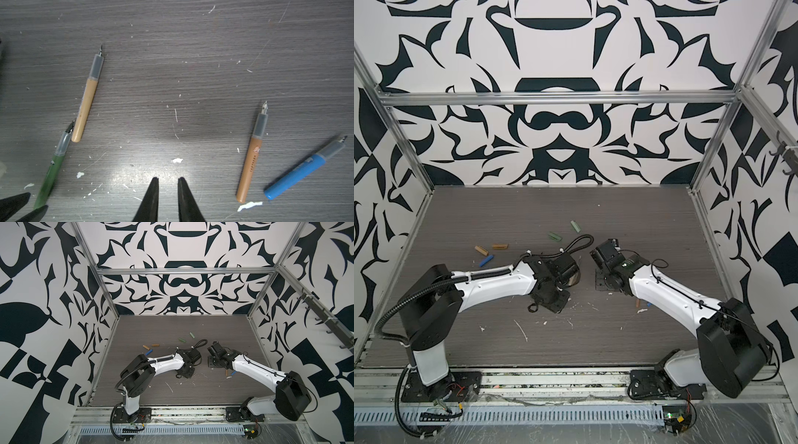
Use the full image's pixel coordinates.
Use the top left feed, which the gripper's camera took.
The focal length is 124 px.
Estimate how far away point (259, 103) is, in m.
0.163
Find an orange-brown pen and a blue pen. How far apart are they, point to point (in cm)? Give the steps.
Orange-brown pen: pixel (251, 161), depth: about 15.5 cm
Blue pen: pixel (298, 173), depth: about 15.5 cm
Gap in the image plane: about 6.1 cm
Depth gap = 15.5 - 15.5 = 0.0 cm
Total distance = sqrt(gap in the image plane^2 + depth gap^2) = sqrt(6.1^2 + 0.0^2) = 6.1 cm
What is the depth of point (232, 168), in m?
0.166
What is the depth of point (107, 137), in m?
0.170
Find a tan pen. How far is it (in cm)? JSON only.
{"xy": [85, 103], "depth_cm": 16.0}
